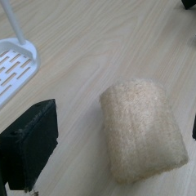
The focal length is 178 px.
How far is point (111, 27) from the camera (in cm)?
27.6
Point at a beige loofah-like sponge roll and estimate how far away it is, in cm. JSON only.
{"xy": [141, 129], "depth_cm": 12.7}
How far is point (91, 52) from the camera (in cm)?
24.4
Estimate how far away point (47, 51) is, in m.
0.240
